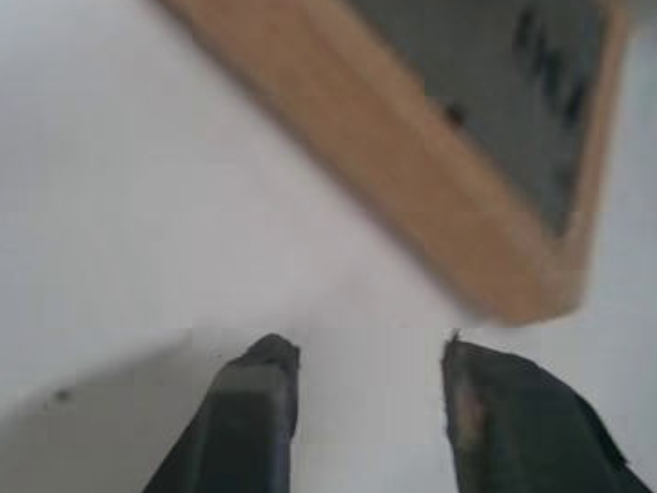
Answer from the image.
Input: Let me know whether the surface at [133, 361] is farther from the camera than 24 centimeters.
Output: Nope
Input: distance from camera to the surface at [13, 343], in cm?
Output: Roughly 9.7 centimeters
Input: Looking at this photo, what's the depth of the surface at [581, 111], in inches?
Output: Roughly 7.5 inches
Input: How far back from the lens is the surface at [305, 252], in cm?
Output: Roughly 13.6 centimeters
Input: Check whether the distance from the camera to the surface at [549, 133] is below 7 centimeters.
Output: Nope
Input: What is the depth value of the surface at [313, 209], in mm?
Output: Roughly 142 millimeters
